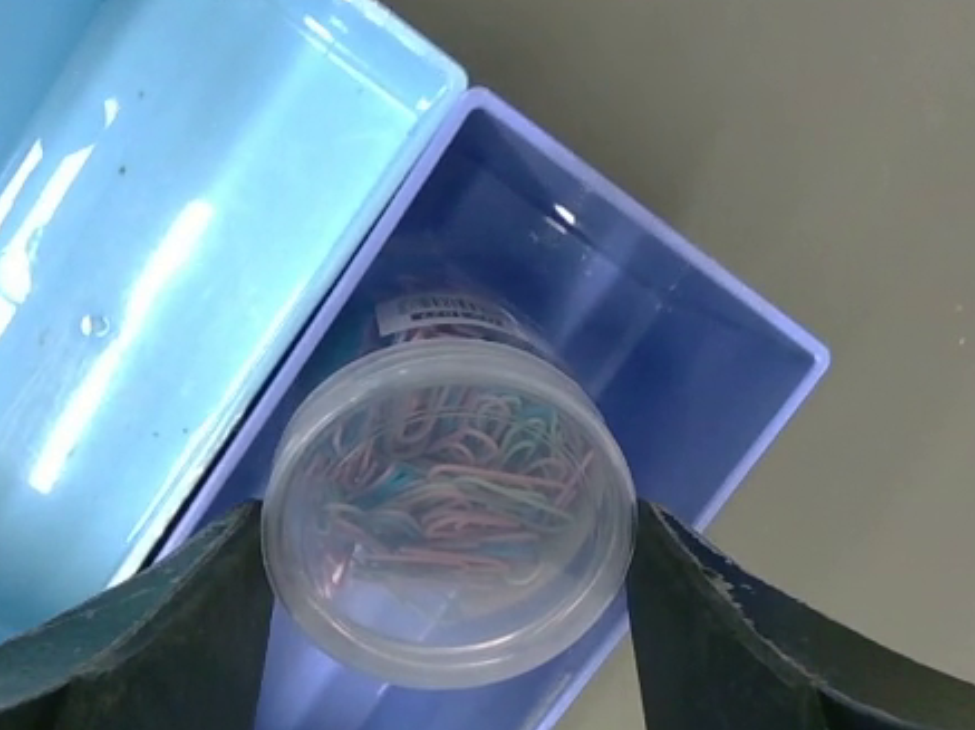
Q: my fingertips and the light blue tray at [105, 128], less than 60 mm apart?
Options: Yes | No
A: No
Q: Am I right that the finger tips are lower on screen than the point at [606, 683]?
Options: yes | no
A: no
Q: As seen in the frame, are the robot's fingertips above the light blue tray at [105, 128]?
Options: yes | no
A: no
